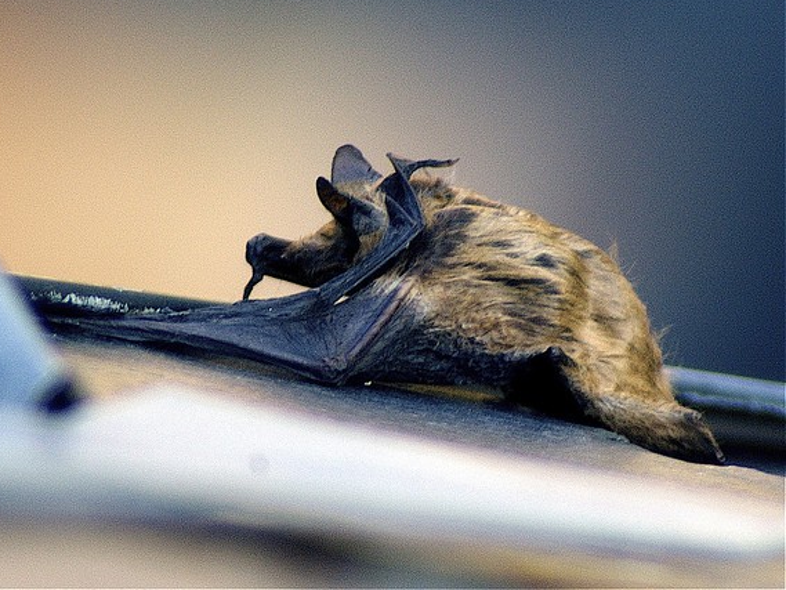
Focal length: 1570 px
(1) which is deeper the dead bat located at (x=445, y=306) or the surface at (x=104, y=459)
Solution: dead bat located at (x=445, y=306)
(2) How far would I have to move to get from the surface at (x=10, y=476) to the dead bat located at (x=445, y=306) in a straight line? Measure in millimeters. Number only.
Solution: 107
(3) From the camera, how far is the surface at (x=449, y=248)? Measure in millimeters. Number only.
Solution: 237
